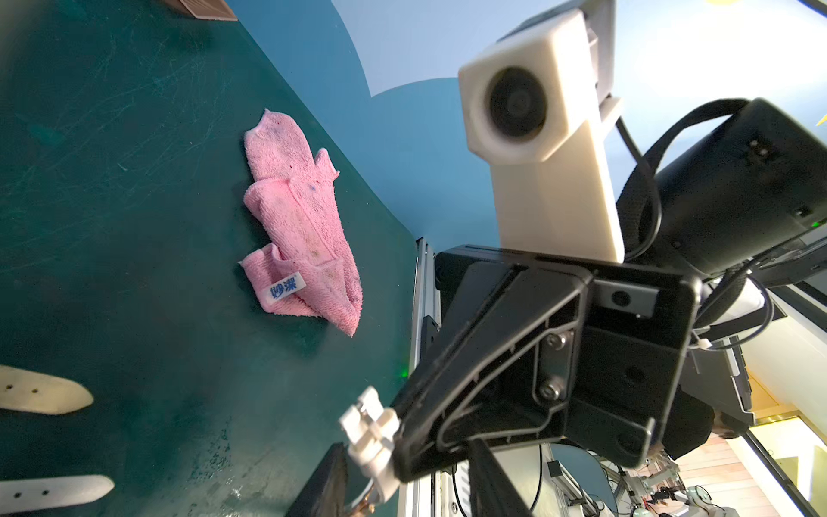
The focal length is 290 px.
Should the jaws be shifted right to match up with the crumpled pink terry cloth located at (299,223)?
Nope.
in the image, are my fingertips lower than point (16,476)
Nope.
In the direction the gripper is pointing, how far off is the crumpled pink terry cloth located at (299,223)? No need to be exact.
About 8 in along the axis.
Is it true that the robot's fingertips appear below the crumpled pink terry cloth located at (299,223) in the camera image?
Yep.
